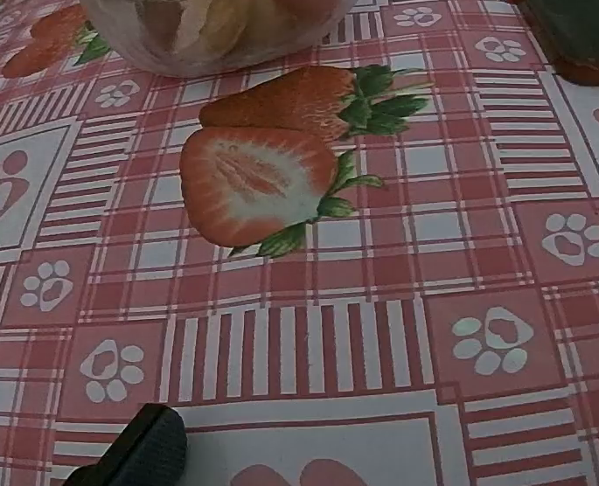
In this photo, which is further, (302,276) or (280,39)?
(280,39)

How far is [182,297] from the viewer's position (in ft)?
0.47

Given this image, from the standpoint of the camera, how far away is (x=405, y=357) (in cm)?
12.1

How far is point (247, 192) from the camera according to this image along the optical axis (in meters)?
0.16

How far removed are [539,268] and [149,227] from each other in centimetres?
11.3

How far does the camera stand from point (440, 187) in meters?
0.15

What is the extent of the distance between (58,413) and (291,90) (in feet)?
0.43

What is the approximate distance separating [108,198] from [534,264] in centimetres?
13.3

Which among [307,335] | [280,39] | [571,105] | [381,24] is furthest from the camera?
[381,24]

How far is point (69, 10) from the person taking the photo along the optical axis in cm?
28.4

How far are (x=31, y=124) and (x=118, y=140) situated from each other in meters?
0.06

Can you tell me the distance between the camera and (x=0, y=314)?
151 millimetres

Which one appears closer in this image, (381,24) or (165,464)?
(165,464)

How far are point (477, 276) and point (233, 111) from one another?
0.10 meters

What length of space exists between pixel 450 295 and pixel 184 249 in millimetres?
75

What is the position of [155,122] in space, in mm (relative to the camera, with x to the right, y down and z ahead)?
(-55, -44, 193)

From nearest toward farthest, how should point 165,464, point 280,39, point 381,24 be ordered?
point 165,464, point 280,39, point 381,24

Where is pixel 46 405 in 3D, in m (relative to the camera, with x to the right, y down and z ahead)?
(-0.070, 0.042, 0.129)

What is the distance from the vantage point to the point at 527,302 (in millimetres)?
123

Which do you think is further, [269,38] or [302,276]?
[269,38]

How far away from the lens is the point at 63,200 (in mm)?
177

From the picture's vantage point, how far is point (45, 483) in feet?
0.38

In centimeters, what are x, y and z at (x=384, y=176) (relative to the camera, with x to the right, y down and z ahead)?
(2.5, -2.0, 15.6)
